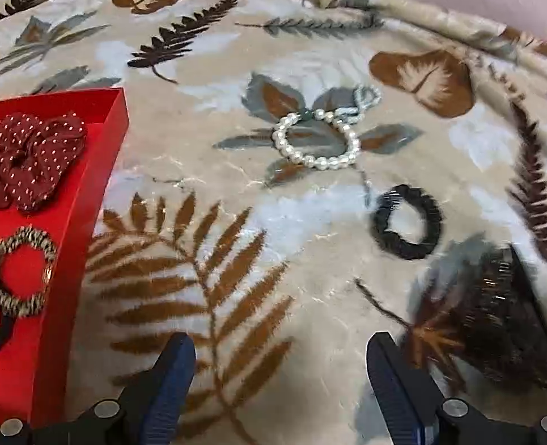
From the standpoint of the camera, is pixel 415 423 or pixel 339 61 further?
pixel 339 61

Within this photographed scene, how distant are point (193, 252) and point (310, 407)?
0.108 meters

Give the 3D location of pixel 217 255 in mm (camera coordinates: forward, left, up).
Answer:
(200, 33, -19)

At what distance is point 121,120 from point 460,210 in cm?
26.0

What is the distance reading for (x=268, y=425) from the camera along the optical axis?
0.485ft

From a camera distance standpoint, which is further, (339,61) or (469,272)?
(339,61)

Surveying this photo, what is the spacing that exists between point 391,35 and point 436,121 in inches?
6.97

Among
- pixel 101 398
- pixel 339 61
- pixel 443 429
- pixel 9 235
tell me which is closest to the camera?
pixel 443 429

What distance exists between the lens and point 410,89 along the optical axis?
32.5cm

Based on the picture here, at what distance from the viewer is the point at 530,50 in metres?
0.443

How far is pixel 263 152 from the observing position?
9.83 inches

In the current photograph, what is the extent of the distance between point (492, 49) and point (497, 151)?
0.855 ft

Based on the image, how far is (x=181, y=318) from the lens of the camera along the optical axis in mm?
176

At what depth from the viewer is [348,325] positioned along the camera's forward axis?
18.3 centimetres

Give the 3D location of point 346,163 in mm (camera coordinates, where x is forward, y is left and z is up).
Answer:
(252, -53, 44)

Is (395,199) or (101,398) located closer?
(101,398)

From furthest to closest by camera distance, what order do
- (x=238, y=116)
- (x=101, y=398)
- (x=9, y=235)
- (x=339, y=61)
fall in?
1. (x=339, y=61)
2. (x=238, y=116)
3. (x=9, y=235)
4. (x=101, y=398)

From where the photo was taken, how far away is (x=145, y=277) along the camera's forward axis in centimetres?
18.7

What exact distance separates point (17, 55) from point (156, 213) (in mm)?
357

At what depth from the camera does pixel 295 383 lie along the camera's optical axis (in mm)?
162

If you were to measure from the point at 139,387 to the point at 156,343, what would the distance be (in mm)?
89

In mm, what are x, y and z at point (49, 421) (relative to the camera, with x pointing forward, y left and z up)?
(122, 110, -93)

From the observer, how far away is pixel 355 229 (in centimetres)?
22.1
